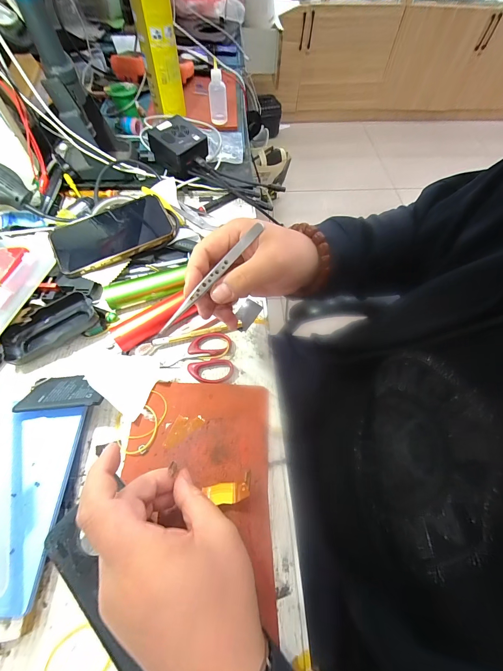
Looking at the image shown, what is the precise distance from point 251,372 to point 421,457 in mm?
191

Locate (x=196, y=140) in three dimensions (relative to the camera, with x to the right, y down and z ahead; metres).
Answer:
(-0.094, -0.334, 0.495)

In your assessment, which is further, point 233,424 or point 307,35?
point 307,35

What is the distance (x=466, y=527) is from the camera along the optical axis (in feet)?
0.658

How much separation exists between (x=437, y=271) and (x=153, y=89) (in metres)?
0.647

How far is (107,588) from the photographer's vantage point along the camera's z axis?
15.3 cm

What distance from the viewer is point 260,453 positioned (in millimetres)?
280

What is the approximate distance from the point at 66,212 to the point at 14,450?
0.351 metres

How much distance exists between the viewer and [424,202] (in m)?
0.371

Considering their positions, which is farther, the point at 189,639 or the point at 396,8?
the point at 396,8

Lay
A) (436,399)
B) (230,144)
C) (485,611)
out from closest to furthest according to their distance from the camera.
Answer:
(485,611) → (436,399) → (230,144)

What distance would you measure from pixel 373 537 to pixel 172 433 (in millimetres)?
222

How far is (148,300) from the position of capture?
1.289 feet

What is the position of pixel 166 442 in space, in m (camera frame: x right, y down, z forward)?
(-0.082, 0.103, 0.278)

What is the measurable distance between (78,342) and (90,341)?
0.014m

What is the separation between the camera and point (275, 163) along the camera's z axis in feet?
5.133

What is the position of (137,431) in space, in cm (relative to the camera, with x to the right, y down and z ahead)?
(-12.2, 10.3, 31.0)

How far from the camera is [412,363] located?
0.263m

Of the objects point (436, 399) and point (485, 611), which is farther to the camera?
point (436, 399)

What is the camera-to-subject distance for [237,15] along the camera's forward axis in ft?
3.153

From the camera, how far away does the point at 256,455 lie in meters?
0.279

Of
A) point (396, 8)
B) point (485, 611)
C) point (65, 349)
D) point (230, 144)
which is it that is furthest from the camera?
point (396, 8)

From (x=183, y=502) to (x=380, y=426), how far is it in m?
0.193
